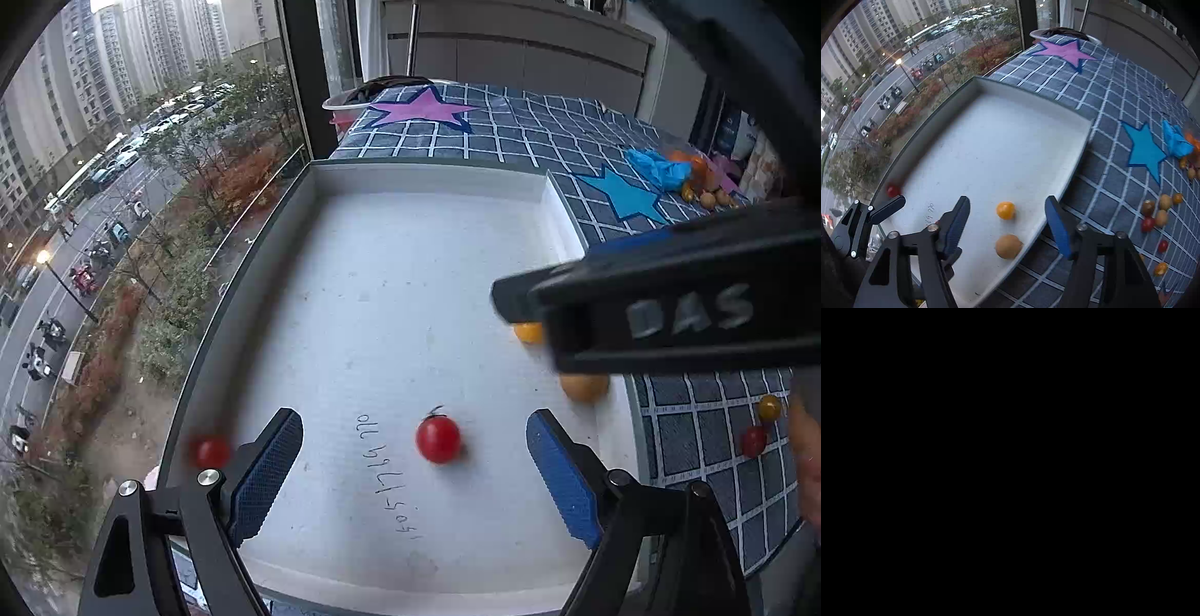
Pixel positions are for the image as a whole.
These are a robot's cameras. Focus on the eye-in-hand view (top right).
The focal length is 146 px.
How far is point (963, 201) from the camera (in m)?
0.102
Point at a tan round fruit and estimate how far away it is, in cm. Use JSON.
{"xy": [1008, 246], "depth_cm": 12.3}
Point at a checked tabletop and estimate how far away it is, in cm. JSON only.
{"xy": [1117, 94], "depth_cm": 21.5}
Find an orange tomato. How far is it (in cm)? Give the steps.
Pixel: (1006, 209)
Opposite edges: (995, 210), (1016, 210)
Apparent span = 1016 - 995 = 21 px
Physical span: about 2.1 cm
Depth = focal length * physical span / apparent span = 146 * 2.1 / 21 = 14.6 cm
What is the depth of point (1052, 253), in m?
0.133
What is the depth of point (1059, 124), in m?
0.197
